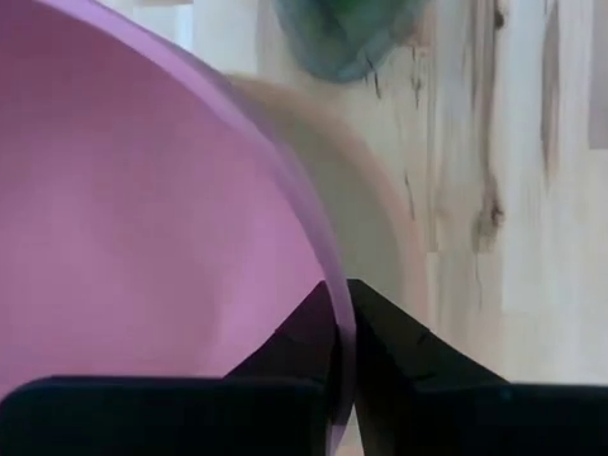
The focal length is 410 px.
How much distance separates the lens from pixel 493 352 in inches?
9.37

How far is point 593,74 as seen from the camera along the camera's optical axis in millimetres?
228

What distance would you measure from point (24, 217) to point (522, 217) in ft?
0.776

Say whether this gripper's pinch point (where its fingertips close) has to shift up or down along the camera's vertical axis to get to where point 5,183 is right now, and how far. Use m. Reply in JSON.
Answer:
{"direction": "up", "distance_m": 0.034}

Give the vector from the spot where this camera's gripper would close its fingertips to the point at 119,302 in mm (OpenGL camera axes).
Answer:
(-70, -4, -24)

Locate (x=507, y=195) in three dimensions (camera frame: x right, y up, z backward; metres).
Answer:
(0.115, 0.018, -0.233)

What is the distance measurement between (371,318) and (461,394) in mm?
38

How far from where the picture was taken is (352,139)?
0.234m

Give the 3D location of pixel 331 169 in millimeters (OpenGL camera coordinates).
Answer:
(15, 34, -235)

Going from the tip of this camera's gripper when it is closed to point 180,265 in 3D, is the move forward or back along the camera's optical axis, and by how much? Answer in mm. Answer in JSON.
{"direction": "forward", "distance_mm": 21}

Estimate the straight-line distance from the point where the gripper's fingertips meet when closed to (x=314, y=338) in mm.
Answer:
39

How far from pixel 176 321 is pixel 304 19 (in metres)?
0.182

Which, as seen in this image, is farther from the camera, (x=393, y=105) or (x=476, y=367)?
(x=393, y=105)

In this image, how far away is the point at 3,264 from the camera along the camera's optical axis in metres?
0.127

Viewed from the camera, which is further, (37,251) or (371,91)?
(371,91)

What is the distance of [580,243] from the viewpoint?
233mm

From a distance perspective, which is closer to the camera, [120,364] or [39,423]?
[39,423]

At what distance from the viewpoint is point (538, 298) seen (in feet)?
0.772

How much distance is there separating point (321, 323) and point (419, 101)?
18.9 cm

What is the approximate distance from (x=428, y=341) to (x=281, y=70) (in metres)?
0.200

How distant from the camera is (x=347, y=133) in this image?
234mm

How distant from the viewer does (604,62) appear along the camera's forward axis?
0.745 feet

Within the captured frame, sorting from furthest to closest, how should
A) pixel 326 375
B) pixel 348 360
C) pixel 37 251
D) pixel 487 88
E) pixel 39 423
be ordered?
1. pixel 487 88
2. pixel 37 251
3. pixel 348 360
4. pixel 326 375
5. pixel 39 423

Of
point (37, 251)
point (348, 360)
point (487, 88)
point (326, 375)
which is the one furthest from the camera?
point (487, 88)

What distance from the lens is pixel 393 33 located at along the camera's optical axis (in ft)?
0.755

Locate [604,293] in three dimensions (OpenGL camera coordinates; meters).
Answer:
(0.172, -0.037, -0.234)

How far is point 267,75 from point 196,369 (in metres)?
0.167
